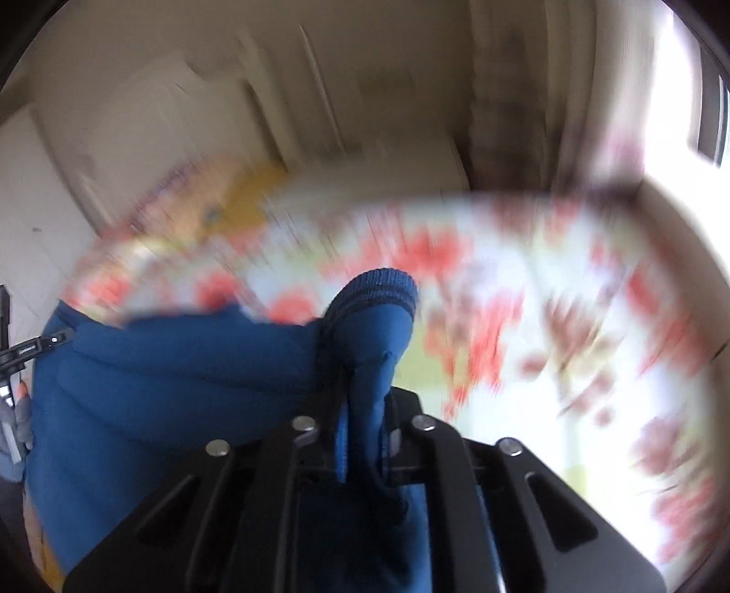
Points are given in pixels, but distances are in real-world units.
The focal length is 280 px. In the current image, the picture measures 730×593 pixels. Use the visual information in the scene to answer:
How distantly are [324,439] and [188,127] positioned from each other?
1.277 metres

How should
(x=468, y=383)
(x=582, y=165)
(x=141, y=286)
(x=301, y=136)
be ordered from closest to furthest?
(x=468, y=383) < (x=582, y=165) < (x=141, y=286) < (x=301, y=136)

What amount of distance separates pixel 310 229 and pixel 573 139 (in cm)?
33.2

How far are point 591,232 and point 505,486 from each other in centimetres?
28.8

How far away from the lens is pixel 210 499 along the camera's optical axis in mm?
47

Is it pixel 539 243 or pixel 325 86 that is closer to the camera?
pixel 539 243

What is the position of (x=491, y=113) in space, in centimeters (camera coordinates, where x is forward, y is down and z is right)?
(49.4, -43.0, 29.3)

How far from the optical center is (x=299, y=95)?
0.762 metres

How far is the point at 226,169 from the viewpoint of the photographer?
89.0 centimetres

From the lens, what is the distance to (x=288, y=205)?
70.5cm

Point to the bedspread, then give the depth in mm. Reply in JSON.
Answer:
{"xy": [548, 319], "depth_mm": 179}

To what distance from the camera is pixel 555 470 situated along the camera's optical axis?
115 mm

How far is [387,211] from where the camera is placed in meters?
0.307

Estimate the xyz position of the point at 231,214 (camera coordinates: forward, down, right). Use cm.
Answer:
(80.5, -27.7, -42.6)

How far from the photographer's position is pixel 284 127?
83.5 centimetres

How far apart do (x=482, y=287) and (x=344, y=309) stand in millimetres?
137

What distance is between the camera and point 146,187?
106.3 centimetres
